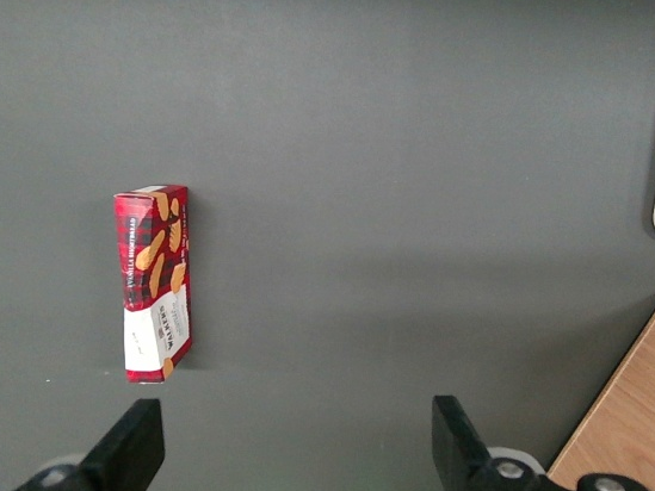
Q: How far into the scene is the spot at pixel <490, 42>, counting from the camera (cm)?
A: 50.3
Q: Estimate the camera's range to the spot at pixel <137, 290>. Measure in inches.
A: 18.2
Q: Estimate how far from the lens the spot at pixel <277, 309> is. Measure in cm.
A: 56.7
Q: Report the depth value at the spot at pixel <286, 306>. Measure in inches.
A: 22.3
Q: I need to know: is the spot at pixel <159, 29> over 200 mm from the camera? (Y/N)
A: Y
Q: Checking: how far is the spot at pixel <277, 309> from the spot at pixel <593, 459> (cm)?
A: 43.8
